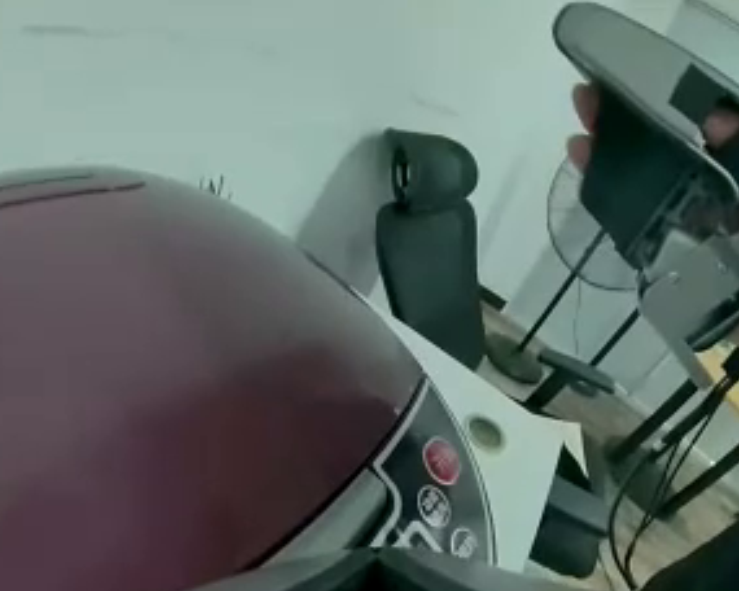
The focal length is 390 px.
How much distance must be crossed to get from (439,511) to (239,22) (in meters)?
0.55

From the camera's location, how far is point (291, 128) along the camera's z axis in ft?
2.00

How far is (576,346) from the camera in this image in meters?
2.46

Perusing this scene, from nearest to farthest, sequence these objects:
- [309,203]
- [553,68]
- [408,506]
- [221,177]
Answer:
[408,506], [221,177], [309,203], [553,68]

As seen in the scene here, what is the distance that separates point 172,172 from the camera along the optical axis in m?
0.48

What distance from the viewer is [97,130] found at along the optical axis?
36.7 cm

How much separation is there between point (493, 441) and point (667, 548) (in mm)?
1877

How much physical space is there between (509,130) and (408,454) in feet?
5.25

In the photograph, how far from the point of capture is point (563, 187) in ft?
7.61

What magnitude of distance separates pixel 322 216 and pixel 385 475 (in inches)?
28.65

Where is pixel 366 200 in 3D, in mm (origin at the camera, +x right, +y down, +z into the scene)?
(-6, -222, 918)

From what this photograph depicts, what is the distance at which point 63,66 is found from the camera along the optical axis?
30.0 centimetres

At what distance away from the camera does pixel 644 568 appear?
1270 millimetres

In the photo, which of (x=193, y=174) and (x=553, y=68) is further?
(x=553, y=68)

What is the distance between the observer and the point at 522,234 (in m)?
2.51

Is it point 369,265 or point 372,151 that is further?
point 369,265

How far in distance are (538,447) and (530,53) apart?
4.162 ft

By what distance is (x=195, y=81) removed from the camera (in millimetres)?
433

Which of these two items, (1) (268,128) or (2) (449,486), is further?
(1) (268,128)

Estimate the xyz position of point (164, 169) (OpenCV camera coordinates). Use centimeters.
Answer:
(-25.7, -16.5, 46.5)

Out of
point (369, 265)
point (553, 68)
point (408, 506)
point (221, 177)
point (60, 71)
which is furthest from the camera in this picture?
point (553, 68)

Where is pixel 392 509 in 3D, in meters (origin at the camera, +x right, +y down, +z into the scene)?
(0.008, 0.071, 0.118)

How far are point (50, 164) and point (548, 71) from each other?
1.68m
